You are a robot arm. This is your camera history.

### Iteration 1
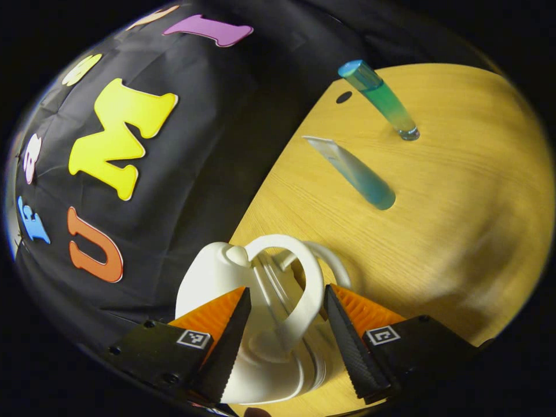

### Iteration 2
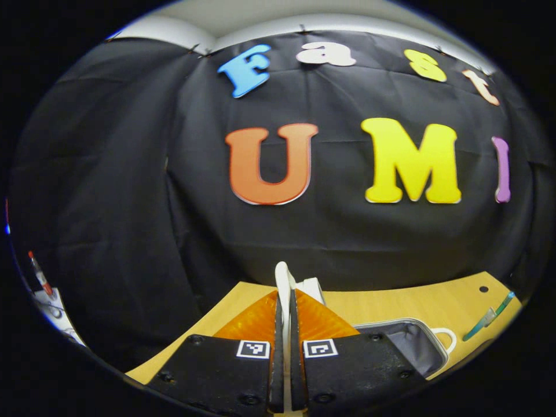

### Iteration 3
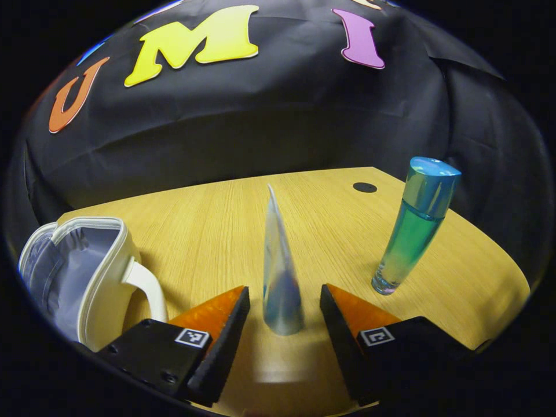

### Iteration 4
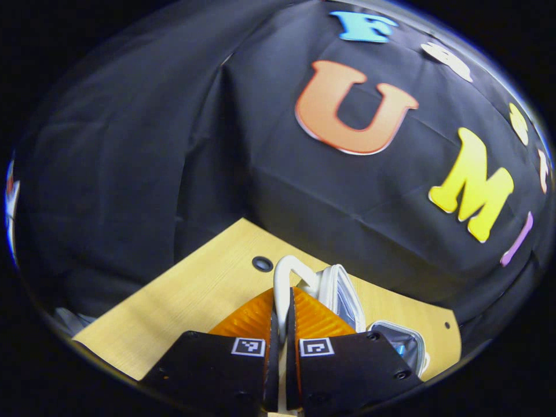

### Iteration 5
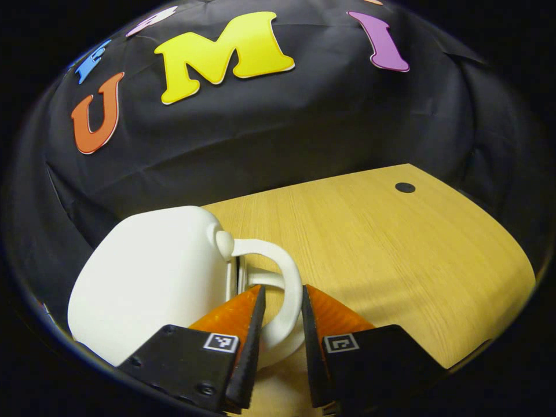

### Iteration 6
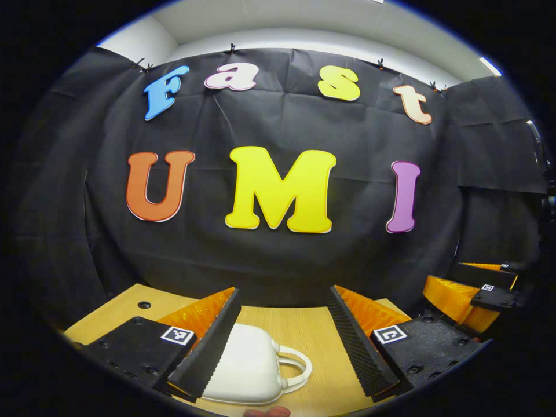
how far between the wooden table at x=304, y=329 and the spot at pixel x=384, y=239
About 45.6 cm apart.
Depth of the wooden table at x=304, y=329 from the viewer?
Around 45.9 cm.
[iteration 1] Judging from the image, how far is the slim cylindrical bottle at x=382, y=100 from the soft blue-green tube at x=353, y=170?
Just about 11.6 cm.
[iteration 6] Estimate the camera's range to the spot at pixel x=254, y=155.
Somewhere near 55.3 cm.
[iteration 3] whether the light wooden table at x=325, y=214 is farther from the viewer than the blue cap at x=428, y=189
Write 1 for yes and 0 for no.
1
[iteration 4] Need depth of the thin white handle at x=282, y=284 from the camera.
Around 11.8 cm.
